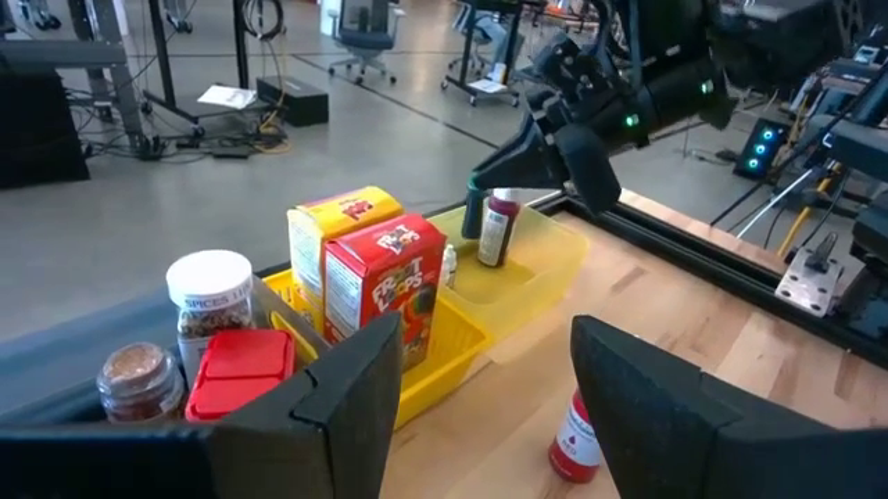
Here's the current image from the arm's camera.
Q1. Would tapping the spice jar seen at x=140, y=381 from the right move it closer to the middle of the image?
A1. no

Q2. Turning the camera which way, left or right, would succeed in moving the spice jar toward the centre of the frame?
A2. left

